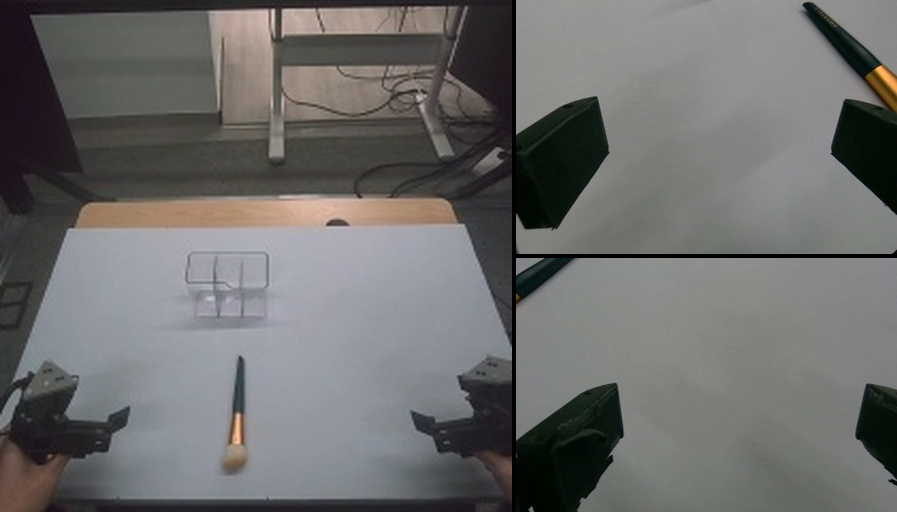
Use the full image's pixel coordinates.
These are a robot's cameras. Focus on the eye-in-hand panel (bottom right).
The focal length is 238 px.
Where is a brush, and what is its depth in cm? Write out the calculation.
Position in the image: (521, 282)
Opposite edges: (522, 271), (535, 289)
Size in the image = sqrt((535 - 522)**2 + (289 - 271)**2) = 22 px
Real size ~ 2.2 cm
Distance = focal length * real size / size in the image = 238 * 2.2 / 22 = 23.8 cm
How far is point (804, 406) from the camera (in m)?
0.167
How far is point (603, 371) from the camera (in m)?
0.197
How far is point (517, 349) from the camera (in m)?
0.218
